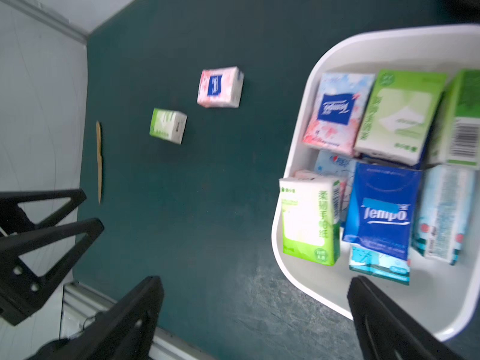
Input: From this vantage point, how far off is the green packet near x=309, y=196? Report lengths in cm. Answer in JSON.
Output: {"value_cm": 18.6}
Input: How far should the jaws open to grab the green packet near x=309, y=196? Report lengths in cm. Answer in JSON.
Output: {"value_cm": 5.2}
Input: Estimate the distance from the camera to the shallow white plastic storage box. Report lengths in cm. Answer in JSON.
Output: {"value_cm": 17.4}
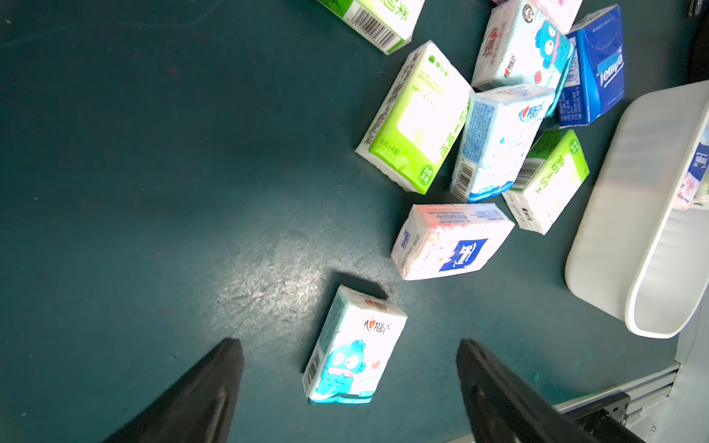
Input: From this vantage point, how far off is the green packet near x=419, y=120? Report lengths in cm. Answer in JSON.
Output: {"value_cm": 15.1}
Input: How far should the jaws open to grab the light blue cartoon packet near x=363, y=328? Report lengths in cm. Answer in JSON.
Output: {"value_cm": 5.3}
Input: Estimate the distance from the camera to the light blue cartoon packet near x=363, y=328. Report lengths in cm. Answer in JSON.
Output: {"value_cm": 16.8}
